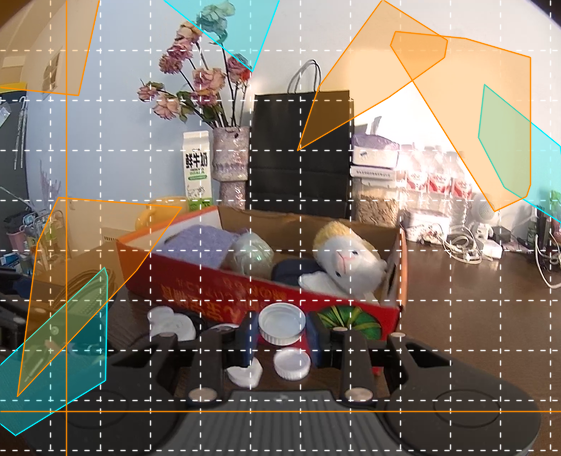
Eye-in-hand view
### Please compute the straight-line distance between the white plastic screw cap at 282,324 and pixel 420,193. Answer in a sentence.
The segment joining the white plastic screw cap at 282,324 and pixel 420,193 has a length of 58.1 cm.

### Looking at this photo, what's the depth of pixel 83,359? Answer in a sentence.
Pixel 83,359 appears at a camera distance of 18.0 cm.

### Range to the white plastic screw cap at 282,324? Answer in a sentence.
Relative to the camera, the white plastic screw cap at 282,324 sits at a depth of 14.0 cm.

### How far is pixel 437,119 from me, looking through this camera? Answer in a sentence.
In camera coordinates, pixel 437,119 has a depth of 55.8 cm.

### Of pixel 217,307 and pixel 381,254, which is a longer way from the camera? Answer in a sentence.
Of pixel 217,307 and pixel 381,254, the one sitting further away is pixel 381,254.

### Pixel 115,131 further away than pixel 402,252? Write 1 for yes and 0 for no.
1

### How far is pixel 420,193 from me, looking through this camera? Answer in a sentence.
Relative to the camera, pixel 420,193 sits at a depth of 58.6 cm.

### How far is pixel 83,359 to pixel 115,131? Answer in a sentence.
The estimated distance from pixel 115,131 to pixel 83,359 is 113.4 cm.

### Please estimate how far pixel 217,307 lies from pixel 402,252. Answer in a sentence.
The Euclidean distance from pixel 217,307 to pixel 402,252 measures 19.9 cm.

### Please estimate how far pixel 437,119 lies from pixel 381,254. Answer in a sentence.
A straight line from pixel 437,119 to pixel 381,254 would be 44.5 cm long.

